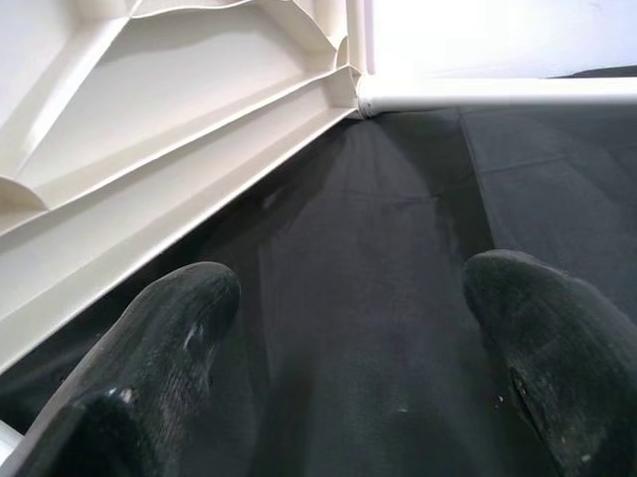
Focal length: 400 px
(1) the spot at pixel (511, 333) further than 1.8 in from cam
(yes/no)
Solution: Yes
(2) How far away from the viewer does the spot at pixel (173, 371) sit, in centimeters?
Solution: Estimated at 6.7 cm.
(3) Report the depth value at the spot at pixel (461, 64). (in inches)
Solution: That's 20.2 in.
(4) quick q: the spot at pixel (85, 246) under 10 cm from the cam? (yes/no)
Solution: No
